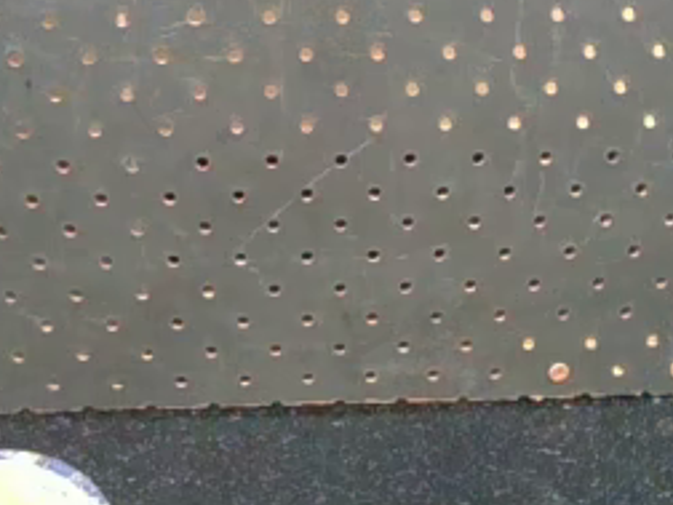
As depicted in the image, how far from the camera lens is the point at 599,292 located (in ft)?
1.161

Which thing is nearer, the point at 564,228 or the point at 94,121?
the point at 94,121

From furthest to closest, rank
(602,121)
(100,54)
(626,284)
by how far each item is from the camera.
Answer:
(626,284)
(602,121)
(100,54)

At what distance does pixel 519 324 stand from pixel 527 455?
0.052 m

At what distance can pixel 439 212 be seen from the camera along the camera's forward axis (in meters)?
0.338

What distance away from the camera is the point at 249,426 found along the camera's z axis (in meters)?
0.353

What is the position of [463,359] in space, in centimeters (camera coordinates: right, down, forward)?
(5.1, 4.4, 36.0)

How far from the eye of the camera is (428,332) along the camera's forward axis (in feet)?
1.163

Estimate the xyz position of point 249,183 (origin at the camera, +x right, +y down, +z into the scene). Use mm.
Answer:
(-33, -26, 329)

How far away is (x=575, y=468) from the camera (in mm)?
335

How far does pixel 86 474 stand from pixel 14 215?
0.102 m

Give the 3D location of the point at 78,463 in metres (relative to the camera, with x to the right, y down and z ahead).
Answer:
(-0.100, 0.082, 0.330)

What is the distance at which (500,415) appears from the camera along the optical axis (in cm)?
36.2

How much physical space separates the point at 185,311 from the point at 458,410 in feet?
0.393

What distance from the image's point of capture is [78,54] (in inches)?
12.18

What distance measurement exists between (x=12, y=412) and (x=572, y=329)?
0.233m

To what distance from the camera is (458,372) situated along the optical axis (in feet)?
1.186

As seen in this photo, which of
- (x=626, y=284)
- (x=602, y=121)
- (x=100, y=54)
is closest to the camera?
(x=100, y=54)

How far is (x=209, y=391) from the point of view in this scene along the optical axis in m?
0.357

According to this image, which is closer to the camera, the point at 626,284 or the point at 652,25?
the point at 652,25

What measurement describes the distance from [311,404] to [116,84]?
14.9 centimetres

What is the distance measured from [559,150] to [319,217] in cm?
9.3

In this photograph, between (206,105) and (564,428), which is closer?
(206,105)
